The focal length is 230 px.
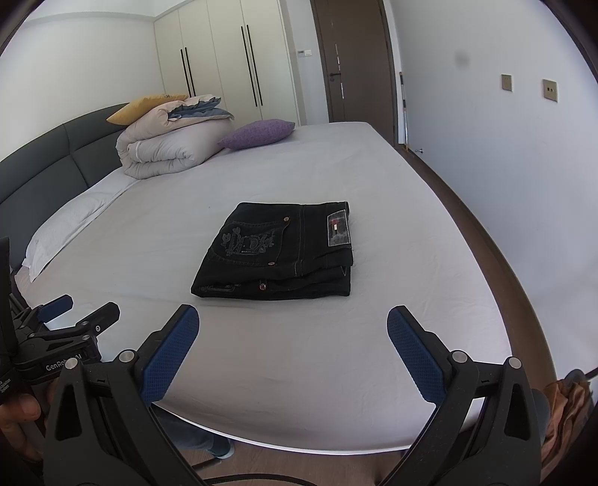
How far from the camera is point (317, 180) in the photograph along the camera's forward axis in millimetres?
646

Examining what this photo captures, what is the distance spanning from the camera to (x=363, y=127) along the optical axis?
126.9cm

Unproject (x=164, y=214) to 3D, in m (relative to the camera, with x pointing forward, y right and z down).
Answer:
(0.664, -0.414, -0.085)

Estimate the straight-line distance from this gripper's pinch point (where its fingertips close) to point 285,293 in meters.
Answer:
0.199

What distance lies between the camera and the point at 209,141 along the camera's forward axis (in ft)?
3.832

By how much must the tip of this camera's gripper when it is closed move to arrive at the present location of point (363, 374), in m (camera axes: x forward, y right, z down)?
(0.091, 0.078, 0.113)

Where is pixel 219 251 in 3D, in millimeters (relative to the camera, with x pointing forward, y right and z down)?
(396, -130, 19)

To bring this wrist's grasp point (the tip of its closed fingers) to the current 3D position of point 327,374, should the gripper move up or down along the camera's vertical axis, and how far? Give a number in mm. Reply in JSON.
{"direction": "down", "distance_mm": 114}

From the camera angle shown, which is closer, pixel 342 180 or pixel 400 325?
pixel 400 325

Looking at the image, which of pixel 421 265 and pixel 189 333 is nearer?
pixel 189 333

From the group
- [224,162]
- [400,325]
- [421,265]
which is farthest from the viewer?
[224,162]

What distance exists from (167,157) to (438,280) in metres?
1.293

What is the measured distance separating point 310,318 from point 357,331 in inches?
2.57

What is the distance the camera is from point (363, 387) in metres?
0.208

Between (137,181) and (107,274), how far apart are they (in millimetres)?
1061

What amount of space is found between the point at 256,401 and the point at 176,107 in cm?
136.0

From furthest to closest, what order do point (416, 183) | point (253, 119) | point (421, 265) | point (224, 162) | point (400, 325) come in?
point (253, 119), point (224, 162), point (416, 183), point (421, 265), point (400, 325)

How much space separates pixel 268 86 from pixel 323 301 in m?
2.440

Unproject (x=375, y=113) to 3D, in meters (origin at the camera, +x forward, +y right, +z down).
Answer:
(2.452, 1.029, -1.597)

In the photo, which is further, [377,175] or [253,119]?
[253,119]

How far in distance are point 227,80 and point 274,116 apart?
694 millimetres

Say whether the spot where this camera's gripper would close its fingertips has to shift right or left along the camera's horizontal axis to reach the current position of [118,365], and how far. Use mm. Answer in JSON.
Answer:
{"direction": "left", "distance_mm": 64}

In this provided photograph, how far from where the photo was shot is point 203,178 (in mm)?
889

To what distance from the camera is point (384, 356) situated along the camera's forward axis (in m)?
0.233

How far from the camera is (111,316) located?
0.160 metres

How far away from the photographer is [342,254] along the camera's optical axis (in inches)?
13.07

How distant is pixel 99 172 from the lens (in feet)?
4.321
